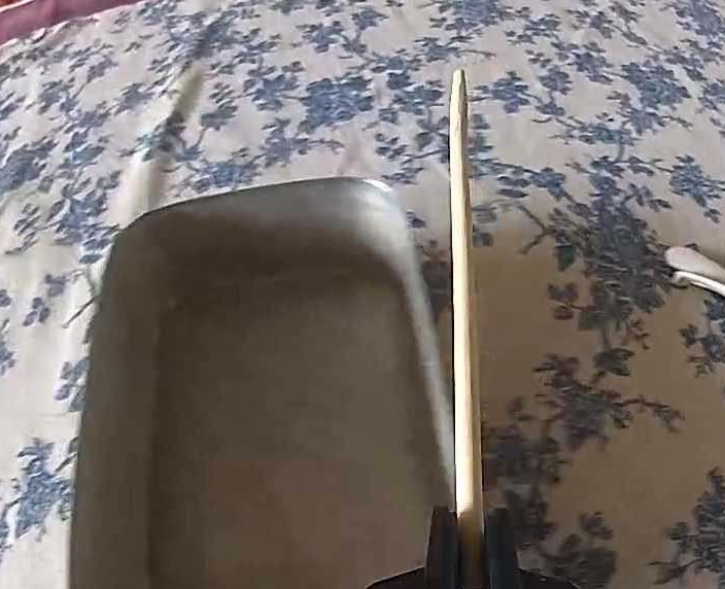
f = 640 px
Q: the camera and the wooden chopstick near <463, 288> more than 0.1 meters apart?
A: yes
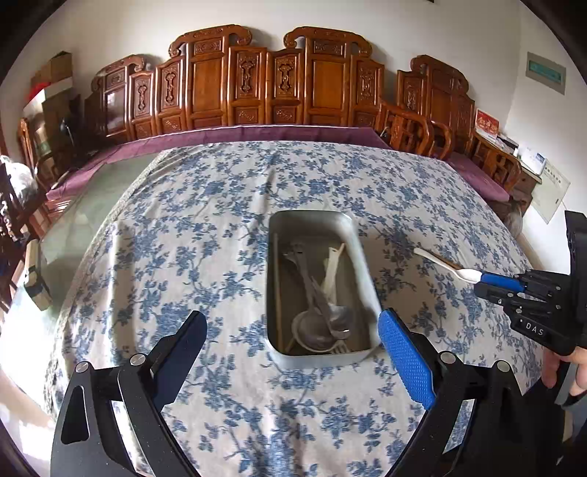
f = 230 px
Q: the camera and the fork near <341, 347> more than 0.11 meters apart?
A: yes
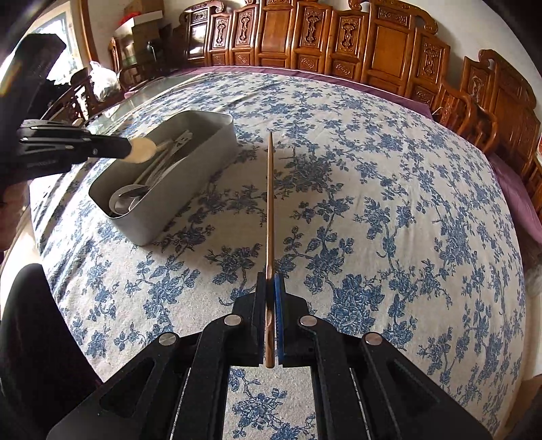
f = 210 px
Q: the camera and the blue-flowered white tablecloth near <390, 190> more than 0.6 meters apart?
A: no
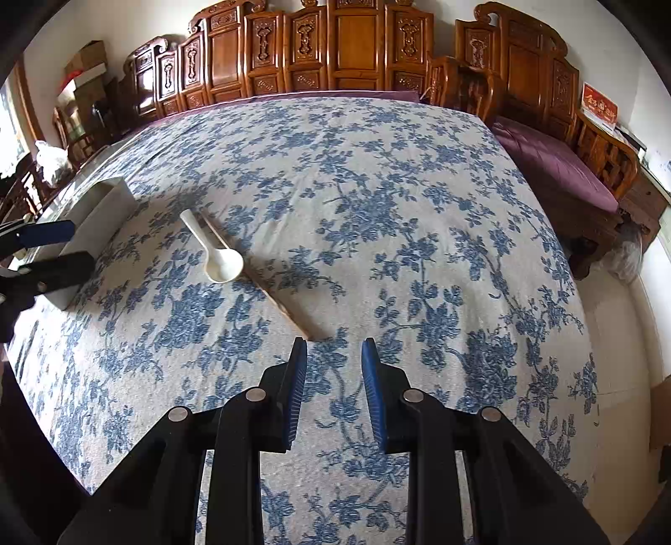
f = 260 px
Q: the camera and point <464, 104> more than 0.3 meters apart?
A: yes
